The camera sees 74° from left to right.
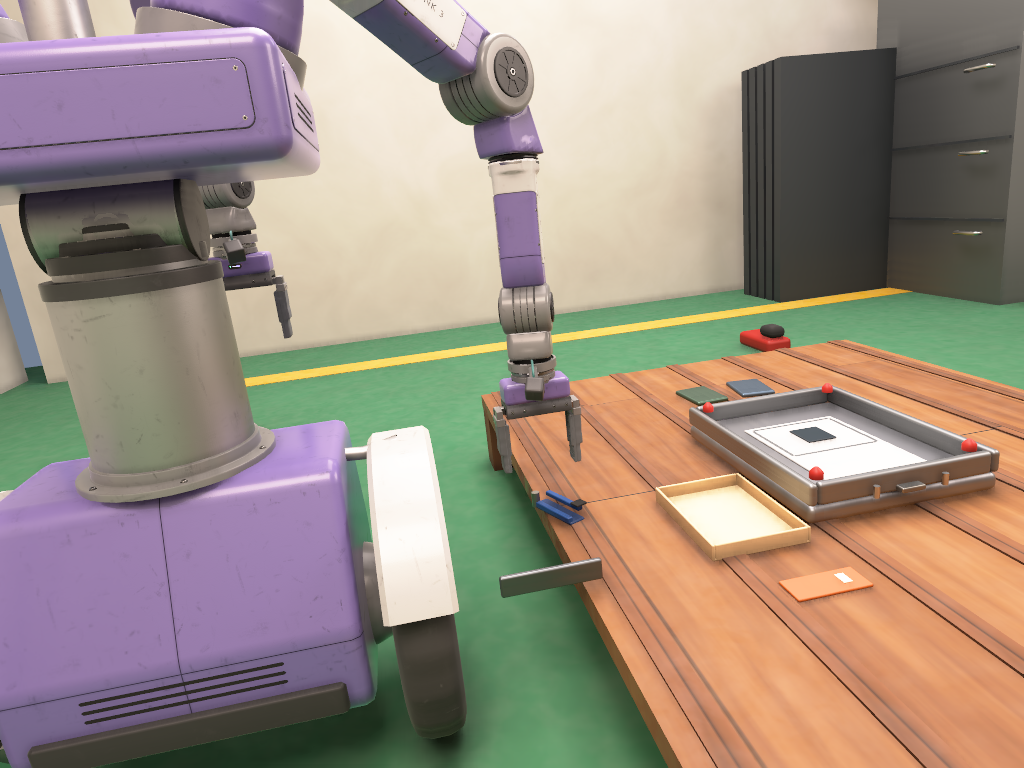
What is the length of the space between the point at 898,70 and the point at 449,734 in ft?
10.938

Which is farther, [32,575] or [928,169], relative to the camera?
[928,169]

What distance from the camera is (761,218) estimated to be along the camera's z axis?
3.207m

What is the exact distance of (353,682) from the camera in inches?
26.95

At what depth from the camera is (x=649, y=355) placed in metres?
2.462

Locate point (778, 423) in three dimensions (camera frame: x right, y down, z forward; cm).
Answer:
(45.7, 6.8, 116.8)

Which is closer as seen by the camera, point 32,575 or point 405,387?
point 32,575

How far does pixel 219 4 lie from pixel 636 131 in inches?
117.38

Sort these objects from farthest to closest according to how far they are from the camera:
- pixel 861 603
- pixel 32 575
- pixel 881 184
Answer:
1. pixel 881 184
2. pixel 861 603
3. pixel 32 575

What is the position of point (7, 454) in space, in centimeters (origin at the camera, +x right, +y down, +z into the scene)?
(-156.0, 21.8, 210.4)

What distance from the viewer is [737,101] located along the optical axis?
3.372 m

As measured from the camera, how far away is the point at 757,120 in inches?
122.77

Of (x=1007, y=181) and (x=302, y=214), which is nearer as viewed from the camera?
(x=1007, y=181)

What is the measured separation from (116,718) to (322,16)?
9.919 feet

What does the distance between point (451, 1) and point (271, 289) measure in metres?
2.627

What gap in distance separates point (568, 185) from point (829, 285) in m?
1.319

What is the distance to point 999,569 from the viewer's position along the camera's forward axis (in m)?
0.747

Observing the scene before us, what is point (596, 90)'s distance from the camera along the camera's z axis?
3235 mm

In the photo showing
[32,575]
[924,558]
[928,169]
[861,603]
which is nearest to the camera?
[32,575]

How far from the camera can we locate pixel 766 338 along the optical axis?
7.606ft

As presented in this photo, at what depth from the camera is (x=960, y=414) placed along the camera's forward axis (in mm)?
1182

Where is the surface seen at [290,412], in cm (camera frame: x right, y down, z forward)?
(-72.6, 9.3, 222.9)

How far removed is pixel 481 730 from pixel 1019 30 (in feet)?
9.642
